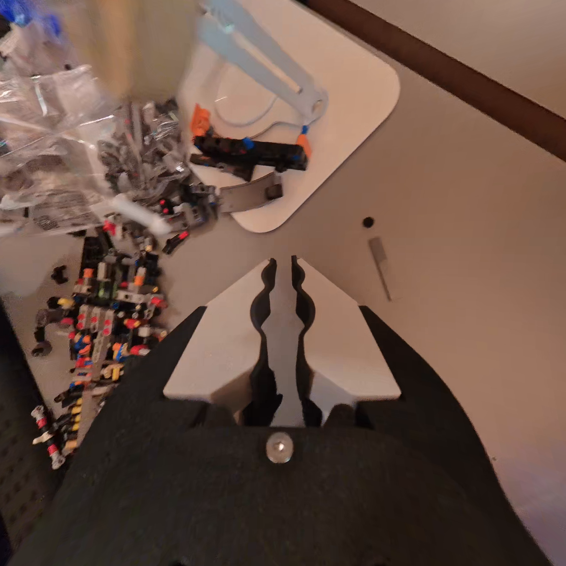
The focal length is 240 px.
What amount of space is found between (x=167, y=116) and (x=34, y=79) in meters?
0.16

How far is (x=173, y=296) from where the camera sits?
23.7 centimetres

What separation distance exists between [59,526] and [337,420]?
56mm

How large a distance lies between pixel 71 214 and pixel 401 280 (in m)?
0.32

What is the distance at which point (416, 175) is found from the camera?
0.17 metres

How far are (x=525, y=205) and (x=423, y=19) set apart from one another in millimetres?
161

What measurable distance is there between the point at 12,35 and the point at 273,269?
0.58 meters

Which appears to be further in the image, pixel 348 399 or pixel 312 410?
pixel 312 410

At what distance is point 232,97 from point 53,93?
206 mm

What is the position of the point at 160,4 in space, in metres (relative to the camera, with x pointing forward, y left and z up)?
(0.050, 0.026, 0.059)

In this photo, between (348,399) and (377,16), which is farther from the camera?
(377,16)

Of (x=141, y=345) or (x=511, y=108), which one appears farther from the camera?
(x=141, y=345)

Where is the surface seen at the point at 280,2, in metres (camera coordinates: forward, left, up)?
(0.217, 0.002, 0.256)

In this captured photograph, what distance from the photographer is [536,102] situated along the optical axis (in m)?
0.15

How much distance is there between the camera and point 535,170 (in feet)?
0.50

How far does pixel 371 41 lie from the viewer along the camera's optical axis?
0.19m

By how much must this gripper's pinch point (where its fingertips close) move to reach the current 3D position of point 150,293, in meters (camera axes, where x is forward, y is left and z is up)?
(0.078, 0.129, -0.025)

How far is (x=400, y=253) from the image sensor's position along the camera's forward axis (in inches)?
6.84

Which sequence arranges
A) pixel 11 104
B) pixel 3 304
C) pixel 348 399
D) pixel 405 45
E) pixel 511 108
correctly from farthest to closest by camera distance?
1. pixel 3 304
2. pixel 11 104
3. pixel 405 45
4. pixel 511 108
5. pixel 348 399

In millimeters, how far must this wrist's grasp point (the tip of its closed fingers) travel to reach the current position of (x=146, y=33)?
112

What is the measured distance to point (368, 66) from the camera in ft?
0.61

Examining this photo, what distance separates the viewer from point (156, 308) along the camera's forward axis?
23.7 centimetres

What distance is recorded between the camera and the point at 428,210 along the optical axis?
0.17m

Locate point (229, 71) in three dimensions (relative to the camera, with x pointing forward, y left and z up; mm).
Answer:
(221, 50, 197)

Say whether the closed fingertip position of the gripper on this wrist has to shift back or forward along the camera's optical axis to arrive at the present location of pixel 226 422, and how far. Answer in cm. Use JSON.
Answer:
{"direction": "back", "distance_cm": 9.6}

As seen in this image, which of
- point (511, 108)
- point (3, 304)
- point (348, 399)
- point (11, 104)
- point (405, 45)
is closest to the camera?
point (348, 399)

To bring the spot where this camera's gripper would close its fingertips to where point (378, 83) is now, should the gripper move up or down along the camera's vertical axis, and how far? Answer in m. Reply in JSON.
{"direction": "up", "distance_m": 0.139}
